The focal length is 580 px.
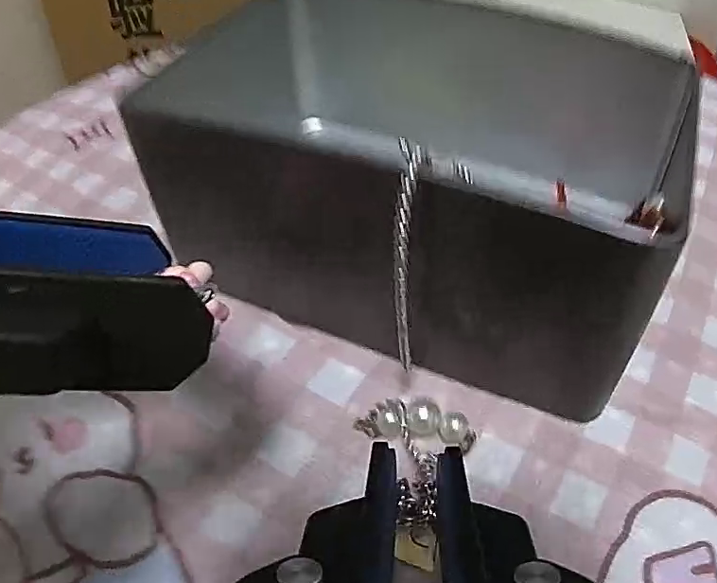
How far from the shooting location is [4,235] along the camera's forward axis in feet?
0.317

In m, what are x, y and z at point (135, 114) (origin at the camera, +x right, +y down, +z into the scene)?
(-0.057, -0.045, 0.137)

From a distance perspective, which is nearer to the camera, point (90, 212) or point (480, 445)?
point (480, 445)

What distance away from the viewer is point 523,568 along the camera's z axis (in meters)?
0.075

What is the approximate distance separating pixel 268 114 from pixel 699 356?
169 mm

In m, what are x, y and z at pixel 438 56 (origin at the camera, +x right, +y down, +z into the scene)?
(0.026, -0.080, 0.188)

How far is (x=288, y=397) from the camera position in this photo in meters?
0.156

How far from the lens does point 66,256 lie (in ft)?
0.342

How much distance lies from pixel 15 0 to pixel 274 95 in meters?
0.897

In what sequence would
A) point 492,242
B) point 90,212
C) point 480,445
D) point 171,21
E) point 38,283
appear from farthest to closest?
1. point 171,21
2. point 90,212
3. point 480,445
4. point 492,242
5. point 38,283

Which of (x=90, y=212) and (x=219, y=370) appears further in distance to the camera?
(x=90, y=212)

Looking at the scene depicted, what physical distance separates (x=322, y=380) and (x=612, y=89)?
0.126 metres

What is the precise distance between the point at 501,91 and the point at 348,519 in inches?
5.88

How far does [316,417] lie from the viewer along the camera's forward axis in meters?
0.151

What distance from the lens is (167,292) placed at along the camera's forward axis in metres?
0.083

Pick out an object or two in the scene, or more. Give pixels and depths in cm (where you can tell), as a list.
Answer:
- small gold tag (416,551): 12.6 cm
- silver chain (402,270)

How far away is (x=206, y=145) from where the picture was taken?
13.3cm

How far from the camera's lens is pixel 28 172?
0.238 meters
